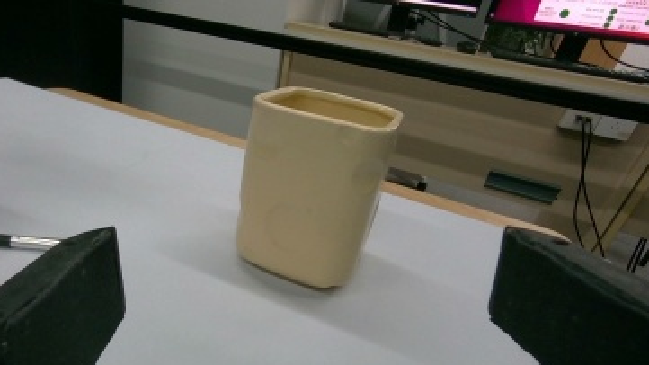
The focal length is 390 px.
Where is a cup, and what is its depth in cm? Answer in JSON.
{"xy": [322, 137], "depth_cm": 20.3}
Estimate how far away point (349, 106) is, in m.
0.268
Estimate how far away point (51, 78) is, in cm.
146.5
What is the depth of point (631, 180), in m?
1.128
